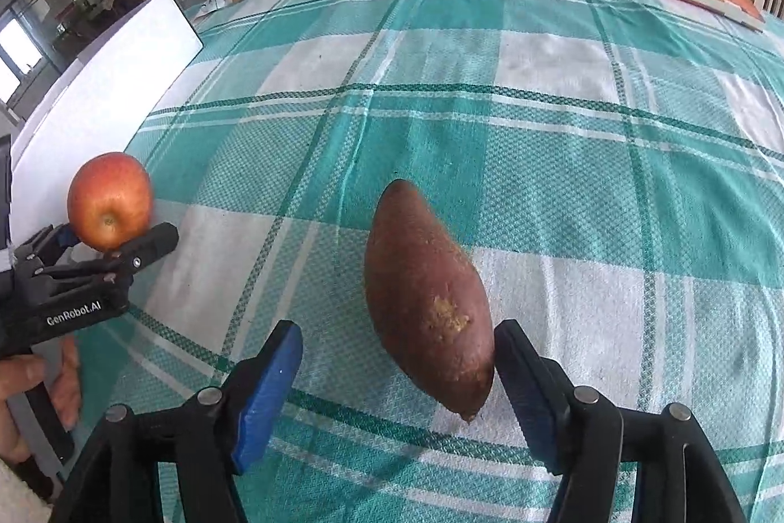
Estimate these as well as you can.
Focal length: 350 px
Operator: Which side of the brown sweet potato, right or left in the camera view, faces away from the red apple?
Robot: right
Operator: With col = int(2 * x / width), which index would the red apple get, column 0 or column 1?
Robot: column 0
